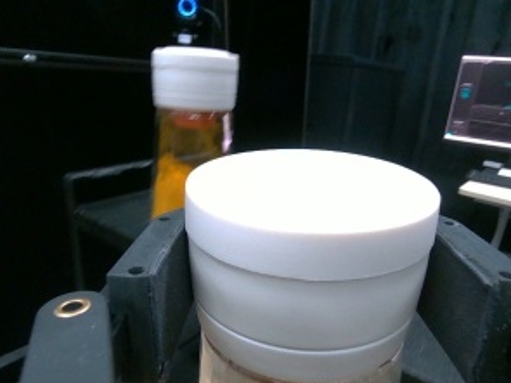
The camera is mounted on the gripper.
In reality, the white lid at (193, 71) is 5.2 centimeters wide.
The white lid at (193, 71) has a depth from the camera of 22.7 centimeters.
